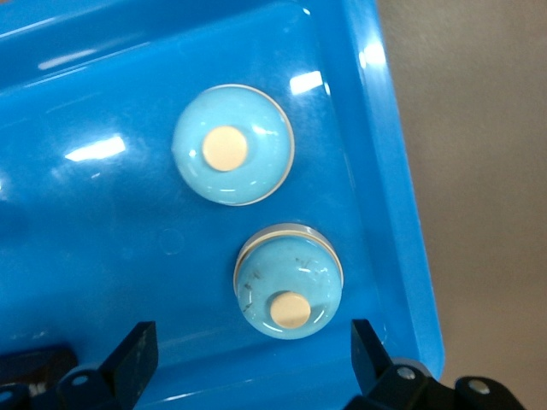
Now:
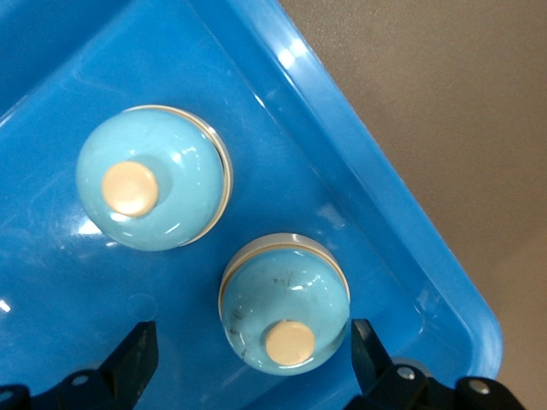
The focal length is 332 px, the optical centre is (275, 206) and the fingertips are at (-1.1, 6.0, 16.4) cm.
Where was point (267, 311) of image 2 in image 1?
[282, 280]
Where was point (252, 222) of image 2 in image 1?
[288, 209]
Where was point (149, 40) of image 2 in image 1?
[270, 37]
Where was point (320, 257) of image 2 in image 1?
[331, 255]
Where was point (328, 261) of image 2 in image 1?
[335, 261]
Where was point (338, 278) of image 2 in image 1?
[340, 276]
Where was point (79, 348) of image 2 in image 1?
[107, 256]
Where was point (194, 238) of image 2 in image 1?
[241, 203]
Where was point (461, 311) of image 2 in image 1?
[420, 337]
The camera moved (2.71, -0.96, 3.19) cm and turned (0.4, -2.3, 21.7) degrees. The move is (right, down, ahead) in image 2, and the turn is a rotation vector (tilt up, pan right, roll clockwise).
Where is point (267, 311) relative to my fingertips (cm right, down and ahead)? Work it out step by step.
In image 1: (282, 280)
Lens distortion: small
Corrected for the turn = (282, 280) rotated by (-0.4, 2.3, -21.7) degrees = (323, 272)
Shift in x = 323 - 267 = 56 px
Pixels from centre = 323 - 275 = 48 px
Depth = (focal length · move right - pixels from centre · move ahead) / shift = (332 · 2.71 - 48 · 3.19) / 56 = (899.72 - 153.12) / 56 = 746.6 / 56 = 13.3 cm
Right of the camera = (x - centre x) · depth / focal length = (267 - 275) · 13.3 / 332 = -0.3 cm
Down from the camera = (y - centre y) · depth / focal length = (311 - 206) · 13.3 / 332 = 4.2 cm
Offset = (right, down, depth) - fingertips = (-0.3, 4.2, 13.3) - (-1.1, 6.0, 16.4) = (0.8, -1.8, -3.1) cm
Between the fingers? no
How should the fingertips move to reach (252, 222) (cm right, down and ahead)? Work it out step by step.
In image 1: (288, 209)
Lens distortion: small
Corrected for the turn = (288, 209) rotated by (-0.4, 2.3, -21.7) degrees = (302, 204)
Shift in x = 302 - 252 = 50 px
Pixels from centre = 302 - 275 = 27 px
Depth = (focal length · move right - pixels from centre · move ahead) / shift = (332 · 2.71 - 27 · 3.19) / 50 = (899.72 - 86.13) / 50 = 813.59 / 50 = 16.3 cm
Right of the camera = (x - centre x) · depth / focal length = (252 - 275) · 16.3 / 332 = -1.1 cm
Down from the camera = (y - centre y) · depth / focal length = (222 - 206) · 16.3 / 332 = 0.8 cm
Offset = (right, down, depth) - fingertips = (-1.1, 0.8, 16.3) - (-1.1, 6.0, 16.4) = (0.0, -5.2, -0.1) cm
Between the fingers? no
